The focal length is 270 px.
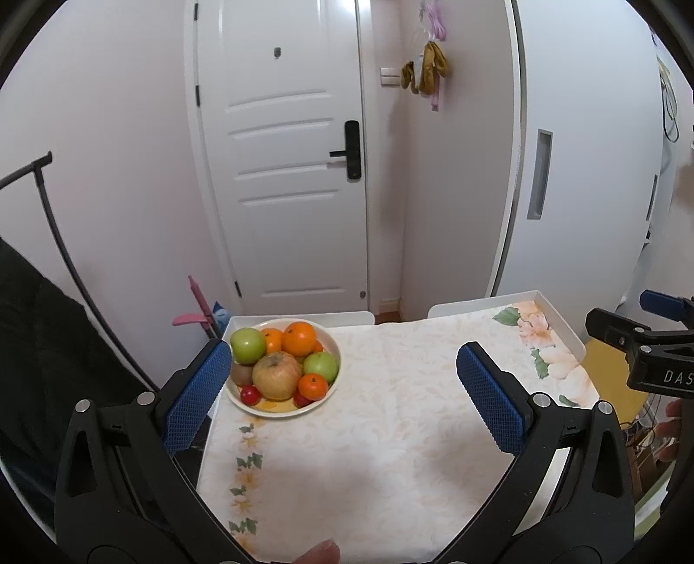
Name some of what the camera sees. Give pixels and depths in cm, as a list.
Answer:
- small red fruit (250, 393): 33.0 cm
- table (391, 434): 30.4 cm
- larger yellowish apple (277, 375): 32.6 cm
- bowl (329, 382): 35.6 cm

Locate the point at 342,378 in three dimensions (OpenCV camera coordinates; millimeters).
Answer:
(-4, 176, 392)

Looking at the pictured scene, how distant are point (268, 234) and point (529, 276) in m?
1.15

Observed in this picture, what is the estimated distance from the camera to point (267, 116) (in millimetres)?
1013

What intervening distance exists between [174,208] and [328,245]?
0.77m

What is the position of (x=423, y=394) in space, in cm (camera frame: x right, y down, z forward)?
(11.7, 19.2, 35.5)

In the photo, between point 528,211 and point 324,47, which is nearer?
point 528,211

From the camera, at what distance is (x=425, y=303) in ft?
3.55

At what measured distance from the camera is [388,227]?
132.1cm

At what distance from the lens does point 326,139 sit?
1.09 m

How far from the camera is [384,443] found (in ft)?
0.96

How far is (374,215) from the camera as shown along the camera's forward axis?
1283mm

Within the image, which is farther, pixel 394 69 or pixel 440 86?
pixel 394 69

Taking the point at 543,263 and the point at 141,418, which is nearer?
the point at 141,418

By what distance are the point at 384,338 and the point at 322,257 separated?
969mm

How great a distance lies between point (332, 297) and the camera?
1.54 metres

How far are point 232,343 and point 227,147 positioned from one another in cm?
104.0

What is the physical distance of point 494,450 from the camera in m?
0.25
